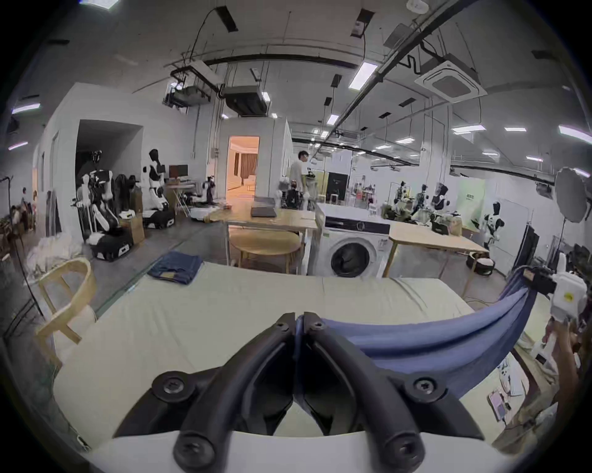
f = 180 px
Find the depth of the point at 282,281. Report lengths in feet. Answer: 3.1
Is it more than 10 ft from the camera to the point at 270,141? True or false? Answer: True.
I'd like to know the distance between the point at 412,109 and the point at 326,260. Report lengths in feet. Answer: 28.2
